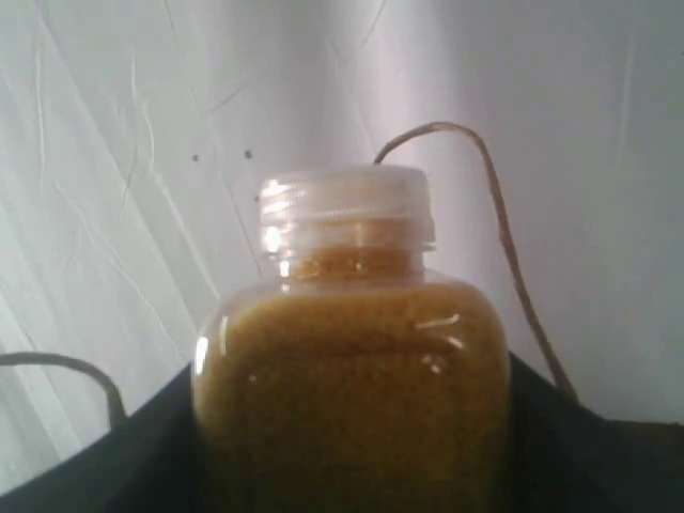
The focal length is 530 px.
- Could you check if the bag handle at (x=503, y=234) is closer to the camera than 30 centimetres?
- No.
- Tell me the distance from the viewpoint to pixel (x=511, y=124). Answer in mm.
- 361 millimetres.
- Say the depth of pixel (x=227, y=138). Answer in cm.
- 46.4 centimetres.
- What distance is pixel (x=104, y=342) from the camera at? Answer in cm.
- 63.2 centimetres.
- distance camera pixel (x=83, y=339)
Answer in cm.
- 64.2 centimetres.
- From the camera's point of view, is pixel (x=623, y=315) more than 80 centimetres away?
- No.
